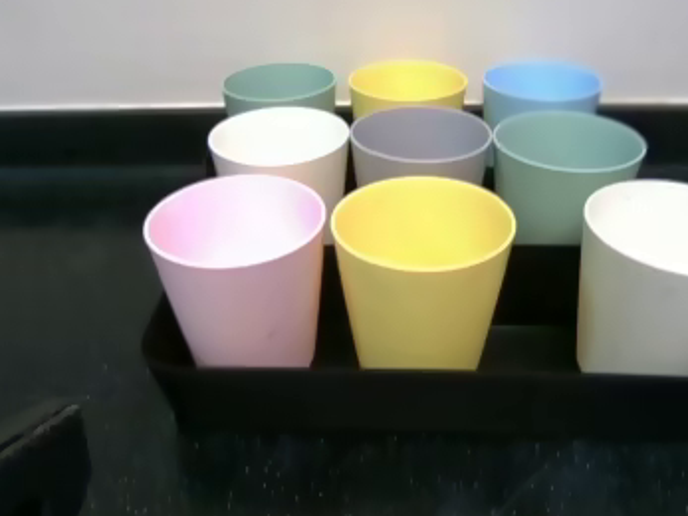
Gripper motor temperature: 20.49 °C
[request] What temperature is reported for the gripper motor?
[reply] The gripper motor temperature is reported as 20.49 °C.
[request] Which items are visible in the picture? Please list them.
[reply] Colored cups, a black tray, a dark surface
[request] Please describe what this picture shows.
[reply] Several cups in pastel colors and white stand in rows, with a black tray beneath the front ones, on a dark surface before a pale wall.
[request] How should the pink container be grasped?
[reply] It should be gripped gently by its sides or rim and lifted straight up.
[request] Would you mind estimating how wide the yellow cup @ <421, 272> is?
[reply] My estimate is 0.07 m.
